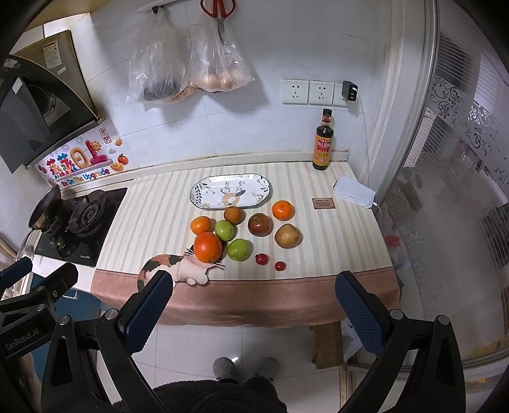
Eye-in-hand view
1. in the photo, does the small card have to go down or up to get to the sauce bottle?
up
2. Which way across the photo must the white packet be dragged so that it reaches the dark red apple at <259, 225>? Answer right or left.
left
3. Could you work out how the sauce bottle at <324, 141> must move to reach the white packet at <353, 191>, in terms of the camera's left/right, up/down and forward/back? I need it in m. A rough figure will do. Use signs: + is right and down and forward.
[0.10, 0.18, 0.00]
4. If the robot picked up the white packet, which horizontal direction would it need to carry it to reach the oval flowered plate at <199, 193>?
left
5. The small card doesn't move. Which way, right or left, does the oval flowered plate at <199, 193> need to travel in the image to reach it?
right
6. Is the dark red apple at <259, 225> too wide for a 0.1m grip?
no
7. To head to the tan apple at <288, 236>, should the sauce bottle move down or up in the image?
down
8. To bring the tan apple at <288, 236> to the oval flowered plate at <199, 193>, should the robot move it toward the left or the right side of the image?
left
